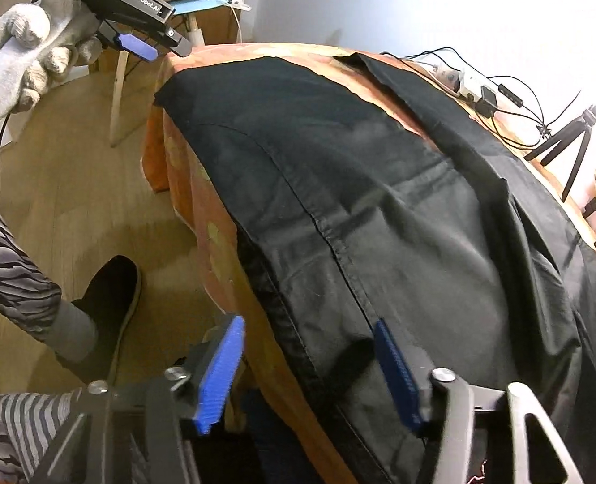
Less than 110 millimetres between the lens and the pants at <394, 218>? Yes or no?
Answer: No.
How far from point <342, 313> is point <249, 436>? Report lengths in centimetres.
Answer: Around 36.1 centimetres.
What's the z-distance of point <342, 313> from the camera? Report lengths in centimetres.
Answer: Around 12.4 centimetres.
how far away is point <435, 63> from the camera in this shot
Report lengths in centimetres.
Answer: Around 56.3 centimetres.
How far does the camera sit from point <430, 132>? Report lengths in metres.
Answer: Around 0.267 metres.
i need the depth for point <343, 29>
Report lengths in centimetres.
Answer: Around 78.7 centimetres.
